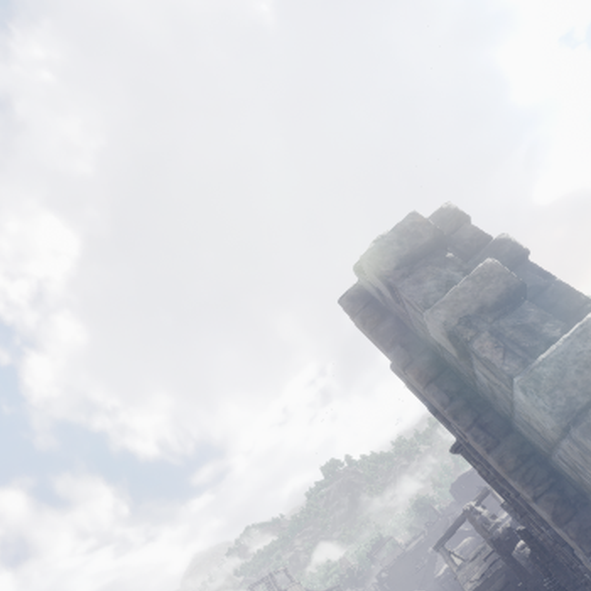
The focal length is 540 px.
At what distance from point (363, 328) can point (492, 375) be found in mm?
2733

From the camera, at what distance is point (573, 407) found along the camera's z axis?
3.54 meters

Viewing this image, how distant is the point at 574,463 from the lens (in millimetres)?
4448

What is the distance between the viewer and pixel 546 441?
15.7ft

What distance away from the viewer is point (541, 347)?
399 cm

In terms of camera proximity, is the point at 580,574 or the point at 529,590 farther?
the point at 529,590

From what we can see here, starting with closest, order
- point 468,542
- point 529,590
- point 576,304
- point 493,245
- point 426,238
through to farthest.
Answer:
point 426,238 → point 576,304 → point 493,245 → point 529,590 → point 468,542

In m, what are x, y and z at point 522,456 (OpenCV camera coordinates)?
(2.49, 1.77, 5.89)

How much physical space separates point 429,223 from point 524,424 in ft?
6.91

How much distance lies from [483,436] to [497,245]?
251 cm

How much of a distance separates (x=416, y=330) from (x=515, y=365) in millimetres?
2320

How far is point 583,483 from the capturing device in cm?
488

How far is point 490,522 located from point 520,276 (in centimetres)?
2184

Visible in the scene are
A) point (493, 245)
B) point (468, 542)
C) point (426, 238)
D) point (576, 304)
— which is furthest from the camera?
point (468, 542)

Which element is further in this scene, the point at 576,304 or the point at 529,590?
the point at 529,590

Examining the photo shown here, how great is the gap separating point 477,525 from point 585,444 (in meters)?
26.0

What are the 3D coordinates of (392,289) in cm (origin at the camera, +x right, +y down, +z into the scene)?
(96, -5, 533)

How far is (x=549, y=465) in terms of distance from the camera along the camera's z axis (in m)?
5.75

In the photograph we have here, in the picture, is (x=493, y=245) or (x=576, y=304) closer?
(x=576, y=304)

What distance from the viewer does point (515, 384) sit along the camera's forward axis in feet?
12.3

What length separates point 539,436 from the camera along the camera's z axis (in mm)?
4875

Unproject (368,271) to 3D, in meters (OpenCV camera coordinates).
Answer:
(0.74, -0.24, 5.40)

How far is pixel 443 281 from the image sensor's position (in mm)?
4886
